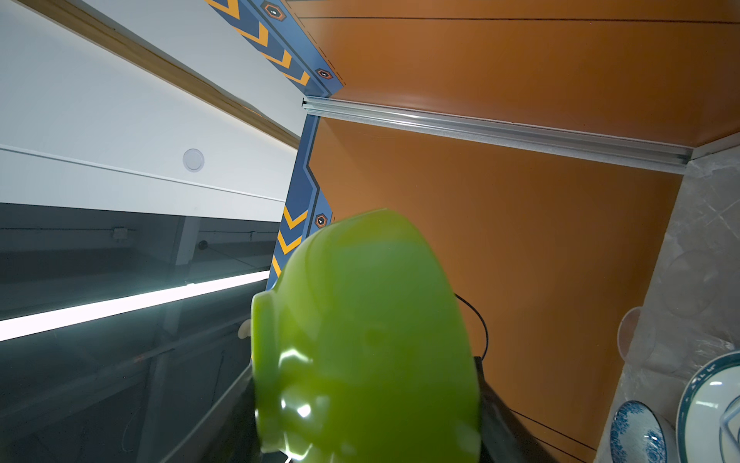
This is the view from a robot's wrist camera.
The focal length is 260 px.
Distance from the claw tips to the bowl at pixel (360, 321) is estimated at 0.033 m.
